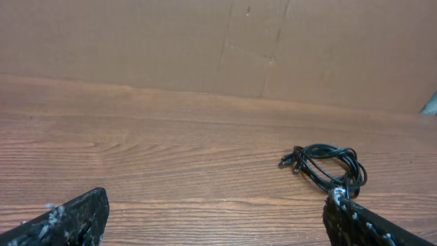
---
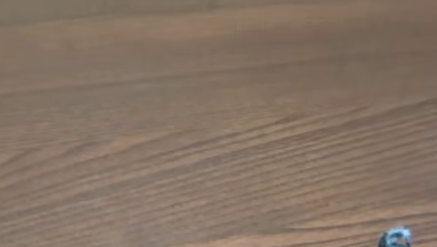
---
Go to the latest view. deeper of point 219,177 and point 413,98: point 413,98
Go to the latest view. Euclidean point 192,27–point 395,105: 24.2 cm
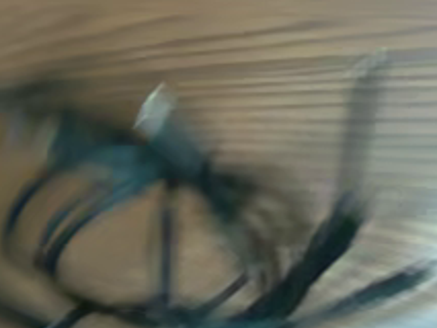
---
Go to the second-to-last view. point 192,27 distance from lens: 62.0 cm
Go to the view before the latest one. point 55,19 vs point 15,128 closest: point 15,128
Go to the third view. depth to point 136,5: 50.3 cm
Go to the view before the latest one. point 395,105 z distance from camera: 51.7 cm
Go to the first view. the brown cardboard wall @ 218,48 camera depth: 58.2 cm
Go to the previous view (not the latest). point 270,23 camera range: 65.4 cm
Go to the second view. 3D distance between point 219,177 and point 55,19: 32.8 cm
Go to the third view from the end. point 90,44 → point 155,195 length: 42.0 cm
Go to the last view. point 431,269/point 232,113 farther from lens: point 232,113
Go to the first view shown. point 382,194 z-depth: 39.0 cm
